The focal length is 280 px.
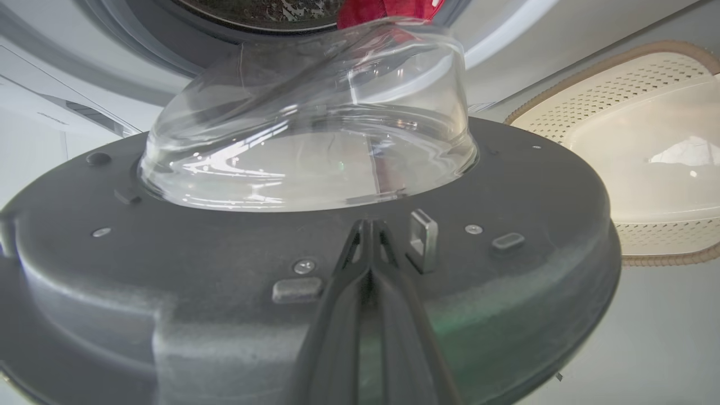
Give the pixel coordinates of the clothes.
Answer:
(388, 9)

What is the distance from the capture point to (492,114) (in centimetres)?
46.7

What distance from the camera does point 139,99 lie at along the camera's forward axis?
29.0 cm

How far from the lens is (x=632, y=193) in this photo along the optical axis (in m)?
0.365

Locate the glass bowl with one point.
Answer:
(309, 140)

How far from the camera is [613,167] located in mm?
360

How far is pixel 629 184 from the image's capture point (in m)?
0.364

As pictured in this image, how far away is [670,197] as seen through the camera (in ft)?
1.153

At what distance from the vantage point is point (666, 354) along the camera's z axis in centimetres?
37.0

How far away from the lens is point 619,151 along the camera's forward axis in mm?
349

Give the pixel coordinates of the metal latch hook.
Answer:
(422, 230)
